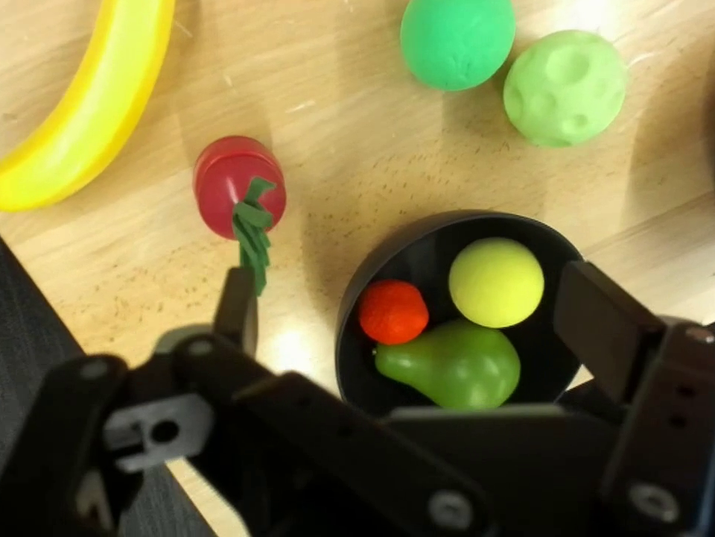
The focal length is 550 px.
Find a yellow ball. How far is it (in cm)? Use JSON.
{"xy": [497, 282], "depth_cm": 34.1}
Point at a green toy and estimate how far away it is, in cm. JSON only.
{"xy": [457, 362], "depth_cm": 35.0}
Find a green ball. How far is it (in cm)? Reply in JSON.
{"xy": [457, 32], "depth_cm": 27.4}
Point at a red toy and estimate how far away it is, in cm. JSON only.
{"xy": [395, 315], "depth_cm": 34.0}
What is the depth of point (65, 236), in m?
0.326
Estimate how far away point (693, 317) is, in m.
0.455
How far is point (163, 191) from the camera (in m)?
0.328
